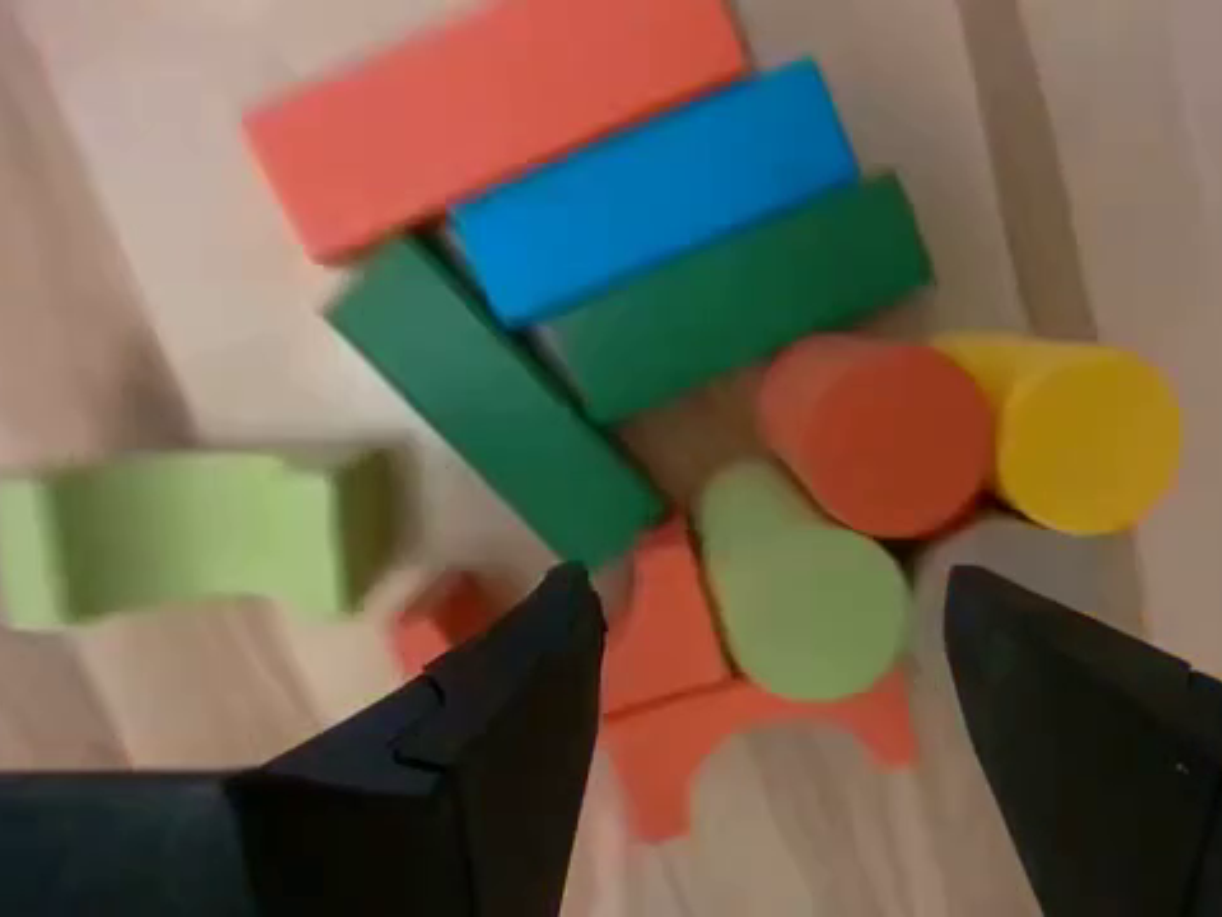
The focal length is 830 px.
Operator: which direction does the yellow cylinder need to be dragged to reach the green bar at (x=800, y=276), right or left?
1) right
2) left
Robot: 2)
Operator: Which side of the image would the yellow cylinder move toward on its way to the blue bar at (x=693, y=177), the left or the right?
1) right
2) left
Robot: 2)
Operator: Is a finger opening of 4 cm wide enough for the blue bar at (x=693, y=177)?
1) No
2) Yes
Robot: 2)
Operator: If the gripper fingers can only open to 5 cm, is the green bar at (x=800, y=276) narrow enough to fit between them?
1) Yes
2) No
Robot: 1)
Operator: For moving the yellow cylinder to the blue bar at (x=693, y=177), state the direction in the image: up or down.
1) up
2) down
Robot: 1)
Operator: Which way in the image, up or down, should the robot move the yellow cylinder to put it at the green bar at (x=800, y=276)?
1) down
2) up
Robot: 2)
